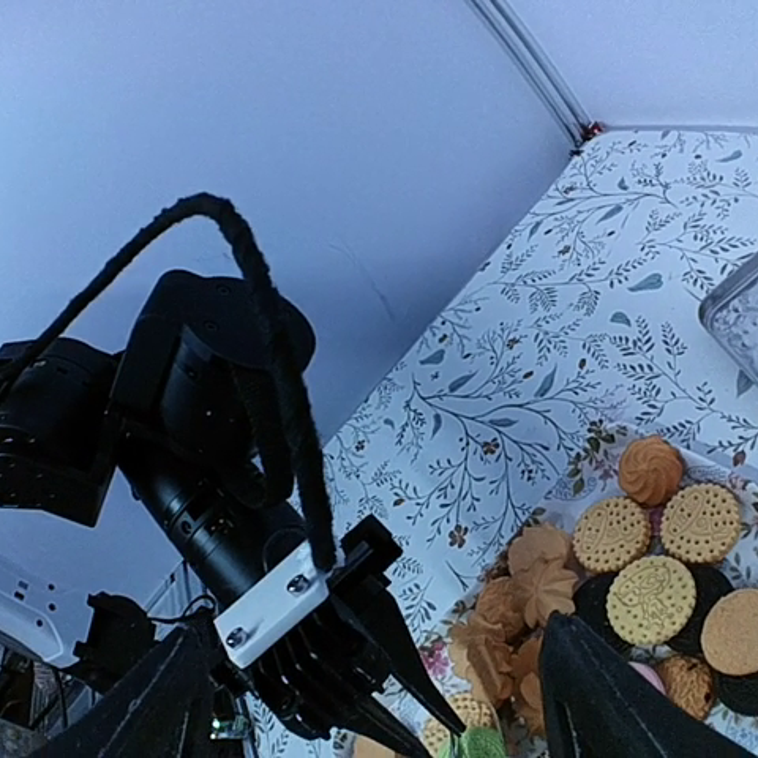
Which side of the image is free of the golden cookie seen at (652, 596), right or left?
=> left
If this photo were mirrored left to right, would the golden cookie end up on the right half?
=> no
